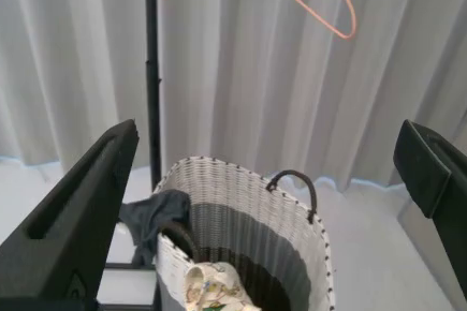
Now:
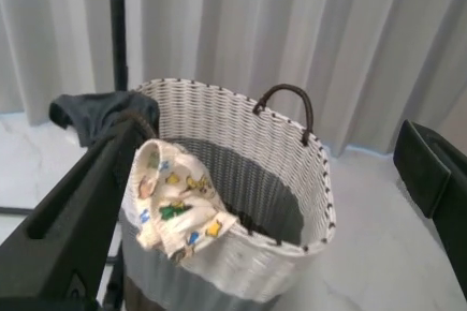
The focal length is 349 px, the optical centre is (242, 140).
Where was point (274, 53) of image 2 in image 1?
[282, 105]
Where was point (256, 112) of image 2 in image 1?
[268, 189]
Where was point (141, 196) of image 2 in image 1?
[188, 301]
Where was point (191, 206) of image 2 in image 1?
[225, 304]
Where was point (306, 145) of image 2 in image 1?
[311, 223]
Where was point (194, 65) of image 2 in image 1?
[210, 120]
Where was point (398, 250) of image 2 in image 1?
[398, 286]
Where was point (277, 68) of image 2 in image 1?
[285, 119]
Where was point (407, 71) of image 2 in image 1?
[404, 116]
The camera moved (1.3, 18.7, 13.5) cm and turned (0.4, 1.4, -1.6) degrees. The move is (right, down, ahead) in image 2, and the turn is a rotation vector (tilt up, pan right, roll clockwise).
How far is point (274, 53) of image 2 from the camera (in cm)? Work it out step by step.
In image 1: (282, 105)
Lens distortion: small
Corrected for the turn = (282, 105) rotated by (-0.4, -1.4, 1.6) degrees = (274, 109)
Shift in y = 109 - 53 = 56 px
Pixels from centre = 109 - 140 = -31 px
Depth = (focal length * move down - pixels from centre * move ahead) / shift = (349 * 18.7 - (-31) * 13.5) / 56 = (6526.3 - (-418.5)) / 56 = 6944.8 / 56 = 124.0 cm
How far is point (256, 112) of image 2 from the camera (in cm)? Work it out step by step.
In image 1: (268, 189)
Lens distortion: small
Corrected for the turn = (268, 189) rotated by (-0.4, -1.4, 1.6) degrees = (258, 192)
Shift in y = 192 - 112 = 80 px
Pixels from centre = 192 - 140 = 52 px
Depth = (focal length * move down - pixels from centre * move ahead) / shift = (349 * 18.7 - 52 * 13.5) / 80 = (6526.3 - 702) / 80 = 5824.3 / 80 = 72.8 cm
